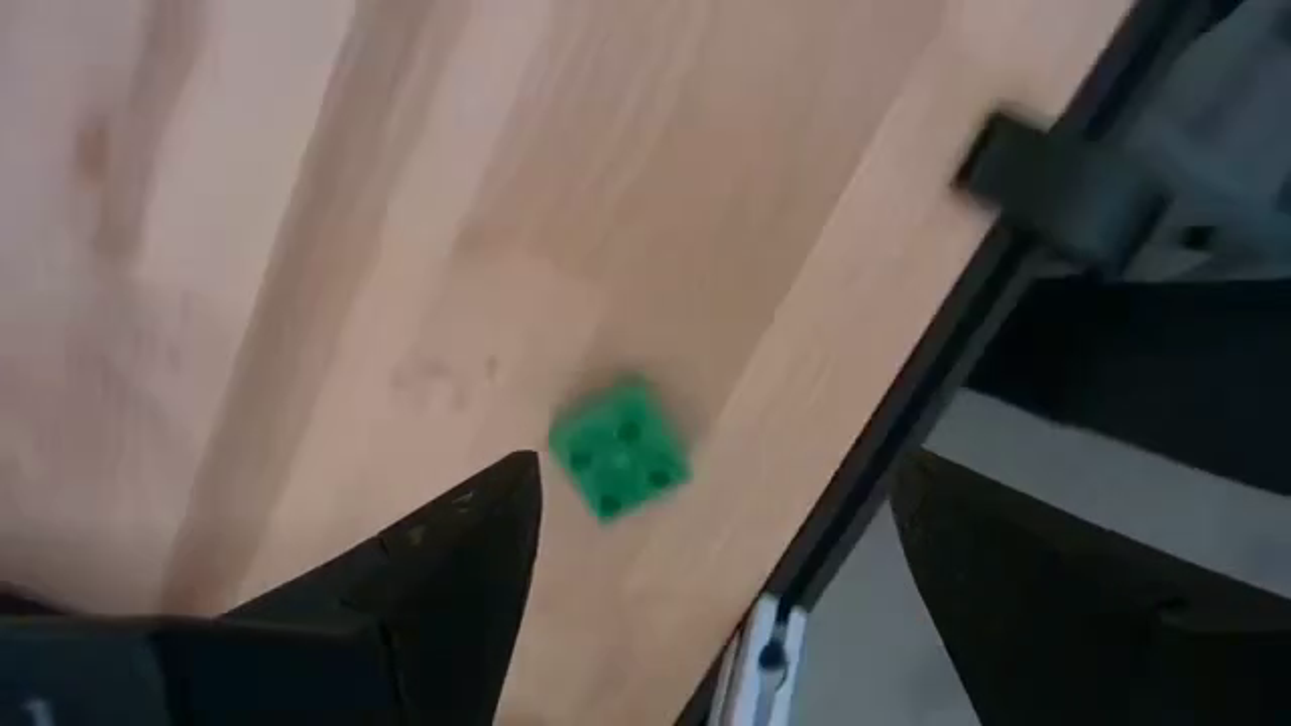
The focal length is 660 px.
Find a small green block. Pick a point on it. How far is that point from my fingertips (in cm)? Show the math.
Where the fingertips would meet: at (711, 483), depth: about 11.0 cm
Small green block: at (620, 448), depth: about 19.3 cm
Forward = object depth - fingertip depth = 19.3 - 11.0 = 8.3 cm
Right of the fingertips: about -1.9 cm
Down from the fingertips: about 0.4 cm
Distance = sqrt(forward^2 + right^2 + down^2) = sqrt(8.3^2 + (-1.9)^2 + 0.4^2) = 8.5 cm
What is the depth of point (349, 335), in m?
0.200
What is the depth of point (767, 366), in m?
0.208
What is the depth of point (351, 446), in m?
0.211
